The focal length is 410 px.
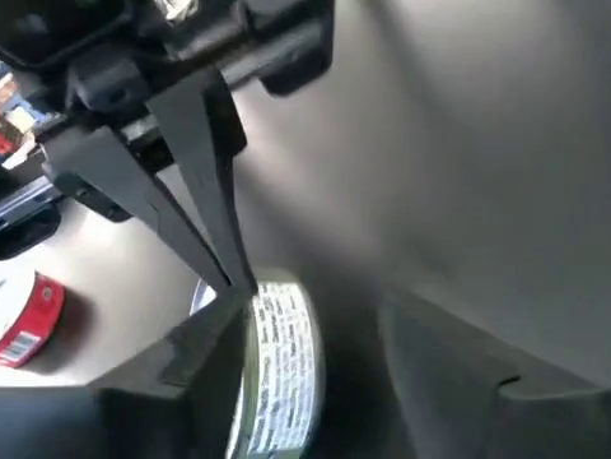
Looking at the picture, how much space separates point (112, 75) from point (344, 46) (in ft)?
0.85

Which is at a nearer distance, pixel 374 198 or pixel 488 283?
pixel 488 283

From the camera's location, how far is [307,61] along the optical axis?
0.19 meters

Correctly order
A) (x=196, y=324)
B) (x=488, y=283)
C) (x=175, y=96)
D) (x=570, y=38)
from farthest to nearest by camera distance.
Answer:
(x=570, y=38) > (x=488, y=283) > (x=175, y=96) > (x=196, y=324)

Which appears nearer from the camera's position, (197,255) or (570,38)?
(197,255)

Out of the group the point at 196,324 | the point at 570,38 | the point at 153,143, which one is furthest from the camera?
the point at 570,38

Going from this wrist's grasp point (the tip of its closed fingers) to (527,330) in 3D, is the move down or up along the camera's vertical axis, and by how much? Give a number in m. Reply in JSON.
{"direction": "down", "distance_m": 0.021}

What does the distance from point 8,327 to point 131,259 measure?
0.11 meters

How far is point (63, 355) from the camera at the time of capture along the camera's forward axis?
31.7 centimetres

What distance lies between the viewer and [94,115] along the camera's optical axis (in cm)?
15.4

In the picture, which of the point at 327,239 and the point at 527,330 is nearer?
the point at 527,330

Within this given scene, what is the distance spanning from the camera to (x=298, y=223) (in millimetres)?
270

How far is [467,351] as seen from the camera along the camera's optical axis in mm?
71

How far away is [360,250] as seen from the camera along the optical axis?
23.4cm

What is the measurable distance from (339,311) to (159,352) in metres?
0.16

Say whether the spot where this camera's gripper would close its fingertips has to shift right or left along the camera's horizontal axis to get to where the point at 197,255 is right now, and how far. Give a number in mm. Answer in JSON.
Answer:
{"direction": "left", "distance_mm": 43}

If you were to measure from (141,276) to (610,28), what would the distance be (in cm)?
34.5

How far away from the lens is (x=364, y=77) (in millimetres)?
322

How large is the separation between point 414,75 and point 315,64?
126 mm

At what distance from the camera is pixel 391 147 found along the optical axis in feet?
0.88

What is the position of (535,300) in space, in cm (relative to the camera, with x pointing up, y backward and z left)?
(-3.0, -17.8, -9.6)

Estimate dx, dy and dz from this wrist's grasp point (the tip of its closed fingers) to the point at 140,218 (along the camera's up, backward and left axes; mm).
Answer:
(24, -40, 65)

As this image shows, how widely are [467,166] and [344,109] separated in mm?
116

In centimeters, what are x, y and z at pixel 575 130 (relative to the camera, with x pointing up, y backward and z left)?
(4.9, -21.3, -13.5)

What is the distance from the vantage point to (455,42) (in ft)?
0.96

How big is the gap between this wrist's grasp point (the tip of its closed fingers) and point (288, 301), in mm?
46

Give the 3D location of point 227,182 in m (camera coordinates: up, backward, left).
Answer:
(0.019, -0.164, 0.032)
